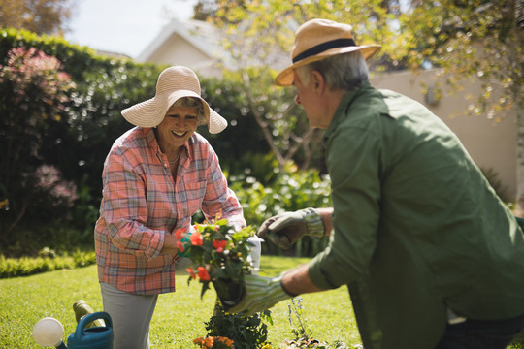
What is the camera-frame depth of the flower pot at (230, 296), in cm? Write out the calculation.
Edges: (215, 289), (245, 289)
Actual size across the view ≈ 12.5 cm
Size in the image = 245 − 215 = 30 px
Focal length ≈ 480 px
Depth = focal length × actual size / size in the image = 480 × 12.5 / 30 = 200.0 cm
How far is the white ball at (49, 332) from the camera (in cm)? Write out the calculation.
Edges: (32, 332), (64, 332)
Actual size across the view ≈ 16.3 cm
Size in the image = 64 − 32 = 32 px
Depth = focal length × actual size / size in the image = 480 × 16.3 / 32 = 244.5 cm
